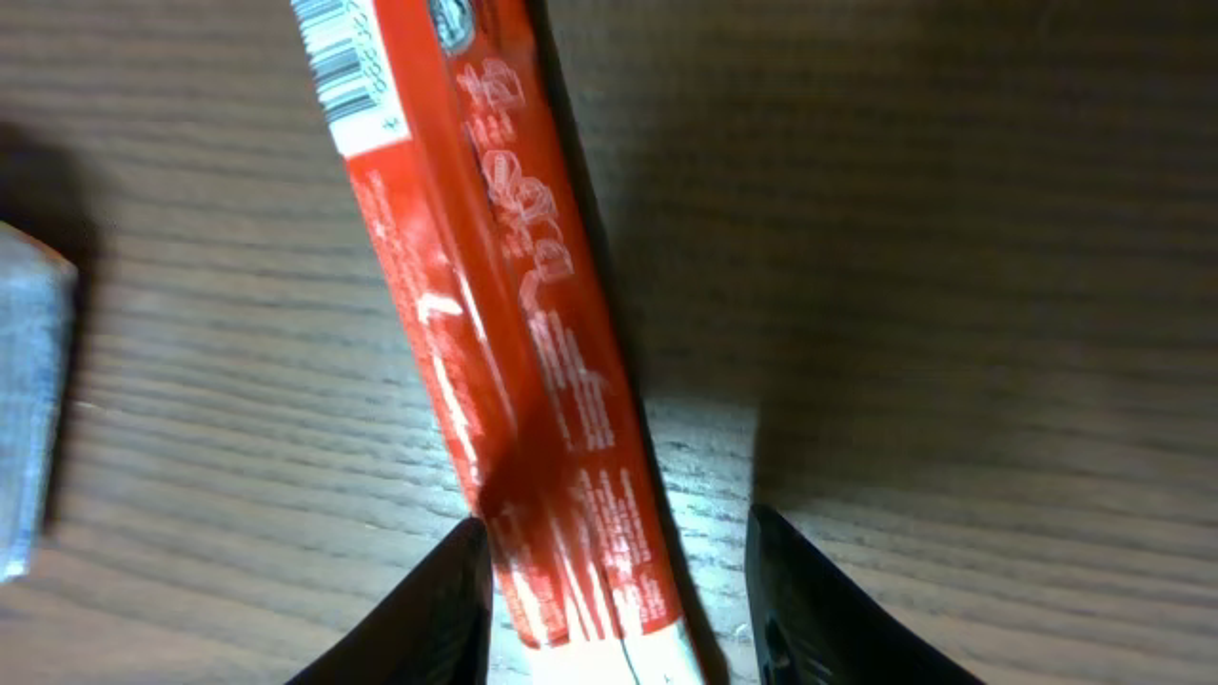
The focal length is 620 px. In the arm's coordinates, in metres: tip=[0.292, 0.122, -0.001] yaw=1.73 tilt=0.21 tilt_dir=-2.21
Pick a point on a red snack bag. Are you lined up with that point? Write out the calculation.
Red snack bag: at (425, 65)
Spot straight below the gripper: (603, 563)
Error right in the image: about -0.022 m
Error up in the image: about 0.070 m
Image right, in the arm's axes = (cos(yaw), sin(yaw)) = (cos(1.73), sin(1.73)) = (-0.159, 0.987)
Image up, in the arm's axes = (-sin(yaw), cos(yaw)) = (-0.987, -0.159)
Move = error right * image right + error up * image up = -0.022 * (-0.159, 0.987) + 0.070 * (-0.987, -0.159) = (-0.066, -0.033) m
Goal = tip + move = (0.292, 0.122) + (-0.066, -0.033) = (0.226, 0.089) m
Length of the move = sqrt((-0.066)^2 + (-0.033)^2) = 0.074 m
Lined up (within 0.02 m)? 0.074 >= 0.02, so no
